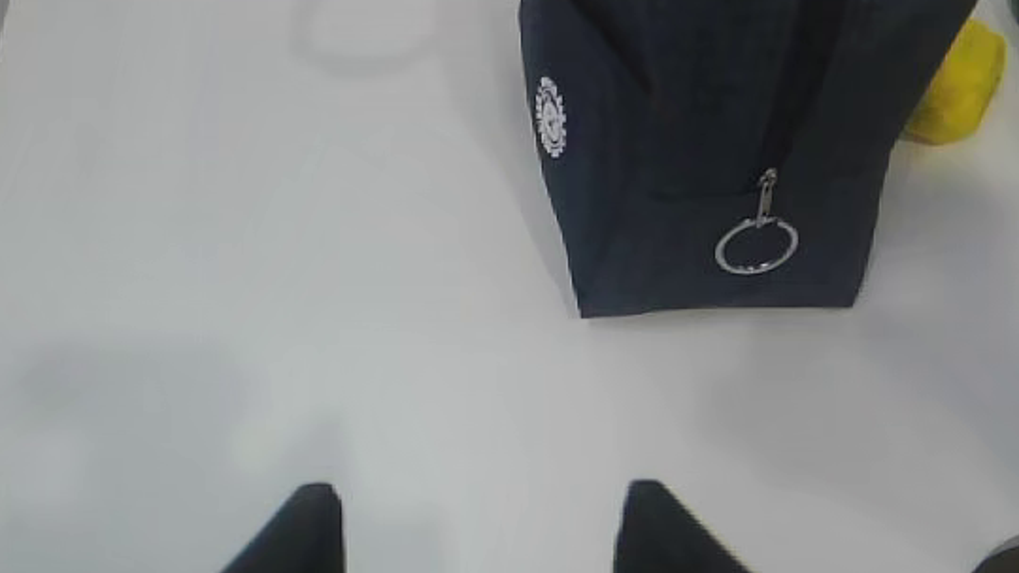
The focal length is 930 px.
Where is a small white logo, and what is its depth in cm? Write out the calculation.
Location: (550, 106)
Edge pixels: (547, 77), (554, 156)
Span in the image = √((554 − 547)² + (156 − 77)²) = 79 px
Actual span ≈ 3.4 cm
Depth = focal length × actual span ÷ span in the image = 930 × 3.4 ÷ 79 = 40.0 cm
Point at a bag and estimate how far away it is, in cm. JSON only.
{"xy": [738, 40], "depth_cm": 29.5}
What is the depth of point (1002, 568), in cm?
33.9
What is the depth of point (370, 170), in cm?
47.9
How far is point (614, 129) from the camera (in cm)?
34.3
